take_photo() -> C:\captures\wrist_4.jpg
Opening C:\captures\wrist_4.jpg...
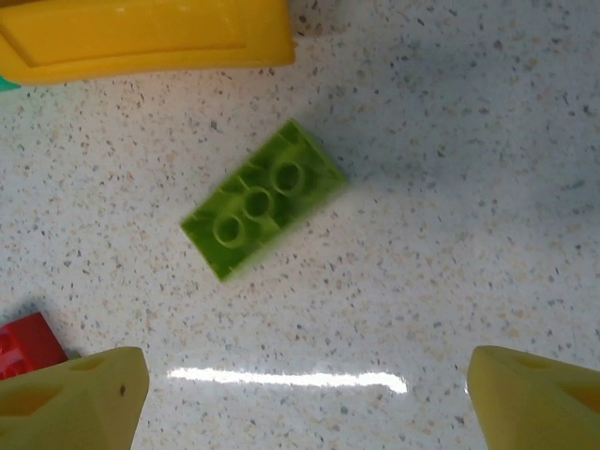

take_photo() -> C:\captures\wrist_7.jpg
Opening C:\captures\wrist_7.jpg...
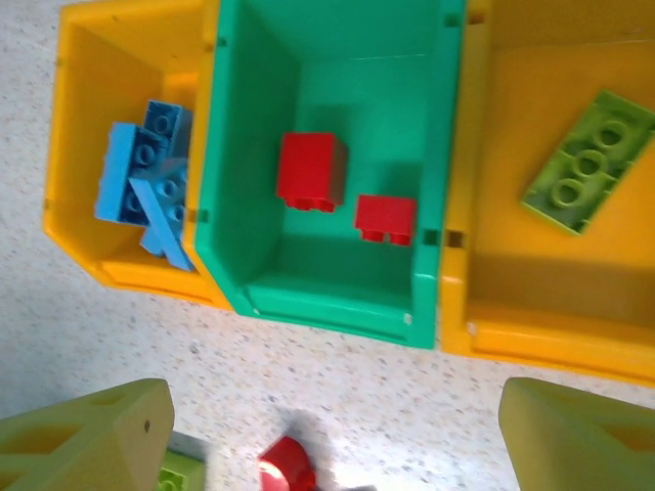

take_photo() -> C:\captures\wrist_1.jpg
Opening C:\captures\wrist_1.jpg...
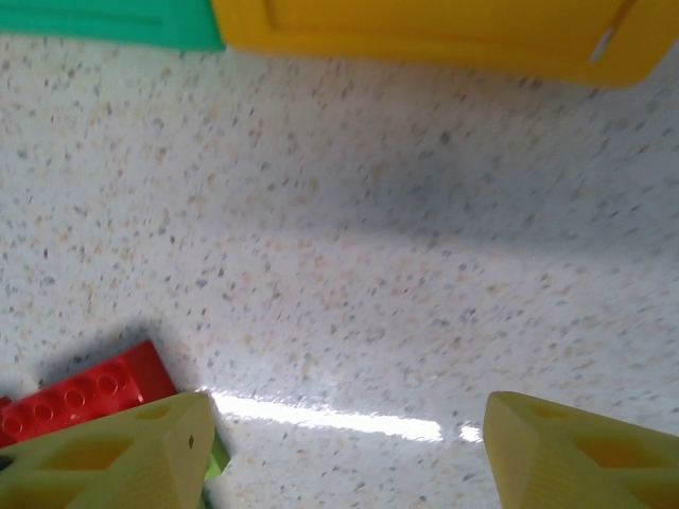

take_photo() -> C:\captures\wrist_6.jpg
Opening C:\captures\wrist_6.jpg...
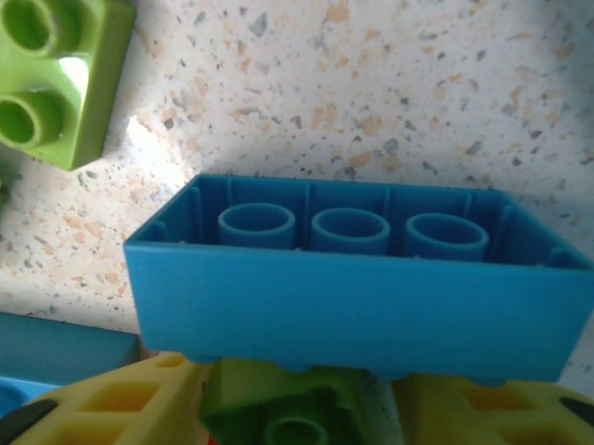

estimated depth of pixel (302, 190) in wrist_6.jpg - 73 millimeters
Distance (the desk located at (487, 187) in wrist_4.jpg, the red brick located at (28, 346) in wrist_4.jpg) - 232 millimeters
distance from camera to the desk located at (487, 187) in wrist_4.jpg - 145 millimeters
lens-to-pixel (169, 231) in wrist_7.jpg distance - 237 millimeters
